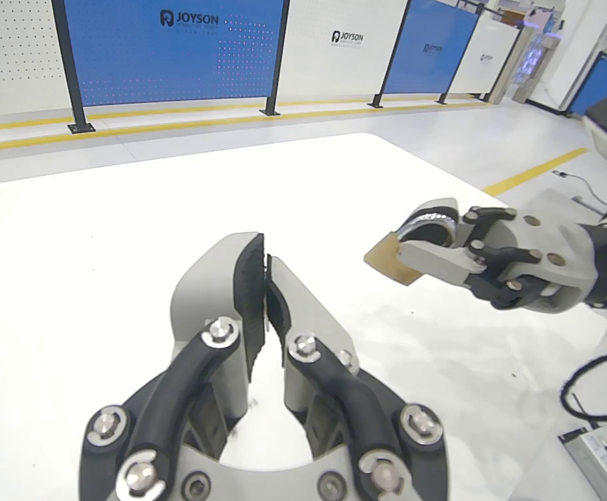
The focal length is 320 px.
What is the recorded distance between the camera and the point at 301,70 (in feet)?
9.067

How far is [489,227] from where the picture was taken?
0.259m

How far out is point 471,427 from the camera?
271 mm

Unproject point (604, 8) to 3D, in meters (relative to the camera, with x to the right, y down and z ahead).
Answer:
(4.088, -3.273, 4.286)

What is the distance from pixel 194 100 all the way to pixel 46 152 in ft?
3.513

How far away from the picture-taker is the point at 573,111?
4.978 metres

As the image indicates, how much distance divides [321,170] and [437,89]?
14.577ft

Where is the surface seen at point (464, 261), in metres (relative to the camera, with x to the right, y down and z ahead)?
(0.109, 0.007, 0.225)

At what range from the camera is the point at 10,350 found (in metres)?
0.229

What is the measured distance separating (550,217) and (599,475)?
1.216 m

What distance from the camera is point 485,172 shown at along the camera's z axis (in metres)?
2.747

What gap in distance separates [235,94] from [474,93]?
12.641 feet

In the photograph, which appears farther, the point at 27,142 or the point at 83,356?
the point at 27,142

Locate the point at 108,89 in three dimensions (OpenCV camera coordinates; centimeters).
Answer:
(-119.3, -99.0, 186.1)

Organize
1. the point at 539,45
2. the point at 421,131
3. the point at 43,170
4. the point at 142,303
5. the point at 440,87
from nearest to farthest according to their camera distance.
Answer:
1. the point at 142,303
2. the point at 43,170
3. the point at 421,131
4. the point at 440,87
5. the point at 539,45

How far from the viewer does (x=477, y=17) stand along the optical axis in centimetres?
379.9

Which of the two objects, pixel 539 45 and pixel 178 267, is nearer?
pixel 178 267

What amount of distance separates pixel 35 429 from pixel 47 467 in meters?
0.030

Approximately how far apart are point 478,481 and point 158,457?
0.274 m

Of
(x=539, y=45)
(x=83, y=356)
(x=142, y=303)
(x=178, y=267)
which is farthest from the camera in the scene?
(x=539, y=45)

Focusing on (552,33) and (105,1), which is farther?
(552,33)

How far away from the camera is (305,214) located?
18.77 inches

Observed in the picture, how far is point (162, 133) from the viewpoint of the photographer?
2.010m
